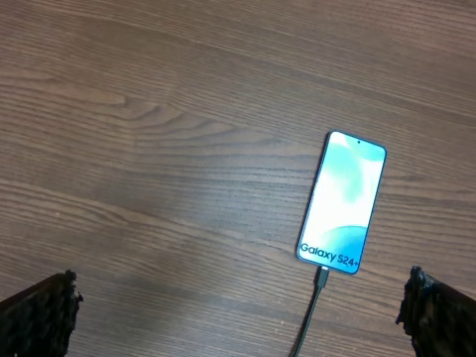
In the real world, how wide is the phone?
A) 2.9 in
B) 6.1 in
A
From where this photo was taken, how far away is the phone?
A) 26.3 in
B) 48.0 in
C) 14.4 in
C
